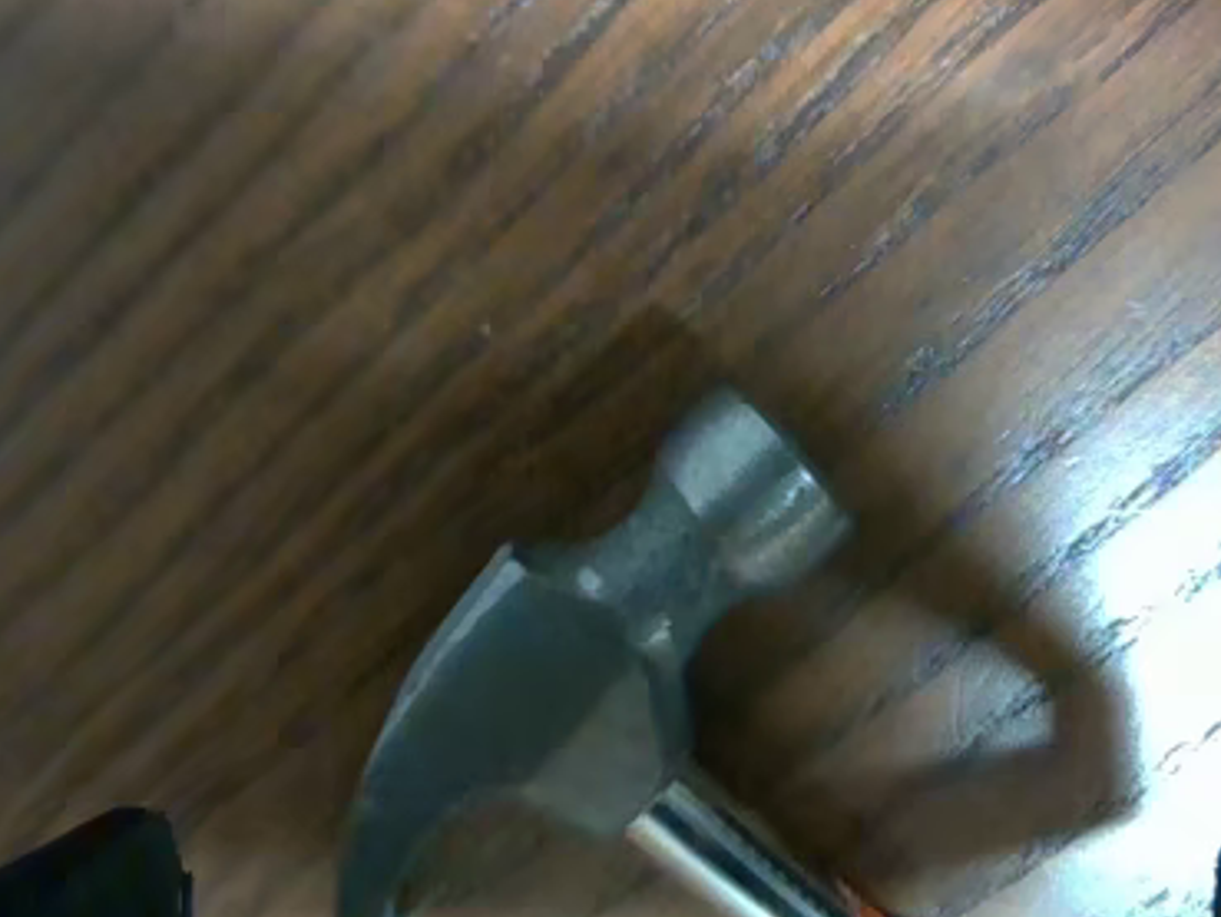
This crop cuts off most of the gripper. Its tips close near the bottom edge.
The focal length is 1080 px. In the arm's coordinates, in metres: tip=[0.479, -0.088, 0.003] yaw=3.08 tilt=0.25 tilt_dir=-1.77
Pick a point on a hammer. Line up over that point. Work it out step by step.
Hammer: pixel (537, 716)
Where the gripper would land: (696, 834)
Error right in the image: about -0.014 m
Error up in the image: about 0.016 m
Image right, in the arm's axes = (cos(yaw), sin(yaw)) = (cos(3.08), sin(3.08)) = (-0.998, 0.062)
Image up, in the arm's axes = (-sin(yaw), cos(yaw)) = (-0.062, -0.998)
Move = error right * image right + error up * image up = -0.014 * (-0.998, 0.062) + 0.016 * (-0.062, -0.998) = (0.013, -0.017) m
Target = tip + move = (0.479, -0.088) + (0.013, -0.017) = (0.492, -0.105) m
Distance to move = sqrt(0.013^2 + (-0.017)^2) = 0.021 m
Lined up before moving (within 0.02 m)? 0.021 >= 0.02, so no
